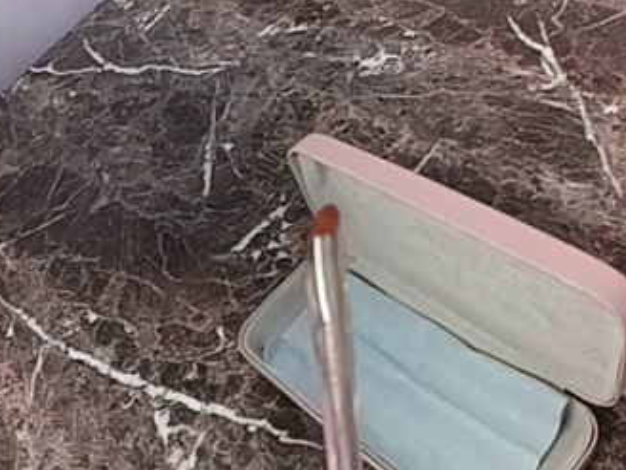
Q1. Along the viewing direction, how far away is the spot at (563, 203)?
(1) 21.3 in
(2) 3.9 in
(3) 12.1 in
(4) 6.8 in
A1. 3

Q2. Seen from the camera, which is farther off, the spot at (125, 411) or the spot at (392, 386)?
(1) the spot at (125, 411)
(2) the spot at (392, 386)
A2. 1

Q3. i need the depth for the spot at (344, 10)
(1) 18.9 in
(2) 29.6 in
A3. 1

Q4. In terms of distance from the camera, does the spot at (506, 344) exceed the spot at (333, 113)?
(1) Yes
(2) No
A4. 2

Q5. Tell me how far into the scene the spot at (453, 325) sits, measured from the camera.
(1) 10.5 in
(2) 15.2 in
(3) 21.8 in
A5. 1

